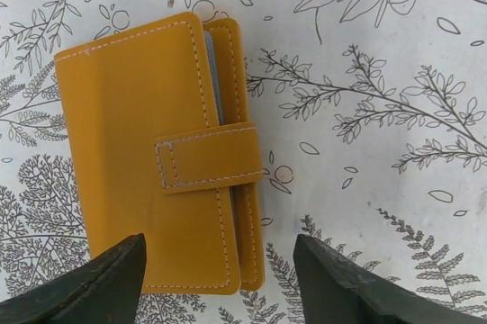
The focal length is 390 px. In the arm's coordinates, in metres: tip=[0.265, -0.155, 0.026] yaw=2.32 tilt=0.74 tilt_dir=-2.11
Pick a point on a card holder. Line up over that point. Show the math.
Card holder: at (166, 162)
Where the gripper would land: (223, 246)
Gap right in the image ~ -0.020 m
Gap up in the image ~ 0.033 m
Image right, in the arm's axes = (cos(yaw), sin(yaw)) = (cos(2.32), sin(2.32)) = (-0.681, 0.732)
Image up, in the arm's axes = (-sin(yaw), cos(yaw)) = (-0.732, -0.681)
Move = gap right * image right + gap up * image up = -0.020 * (-0.681, 0.732) + 0.033 * (-0.732, -0.681) = (-0.011, -0.037) m
Target = tip + move = (0.265, -0.155) + (-0.011, -0.037) = (0.254, -0.192) m
Length of the move = sqrt((-0.011)**2 + (-0.037)**2) = 0.039 m
Already lined up (within 0.02 m)? 0.039 >= 0.02, so no
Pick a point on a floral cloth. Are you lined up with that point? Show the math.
Floral cloth: at (429, 90)
Where the gripper would land: (223, 246)
Gap right in the image ~ 0.072 m
Gap up in the image ~ 0.059 m
Image right, in the arm's axes = (cos(yaw), sin(yaw)) = (cos(2.32), sin(2.32)) = (-0.681, 0.732)
Image up, in the arm's axes = (-sin(yaw), cos(yaw)) = (-0.732, -0.681)
Move = gap right * image right + gap up * image up = 0.072 * (-0.681, 0.732) + 0.059 * (-0.732, -0.681) = (-0.092, 0.013) m
Target = tip + move = (0.265, -0.155) + (-0.092, 0.013) = (0.173, -0.142) m
Length of the move = sqrt((-0.092)**2 + 0.013**2) = 0.093 m
Lined up (within 0.02 m)? 0.093 >= 0.02, so no
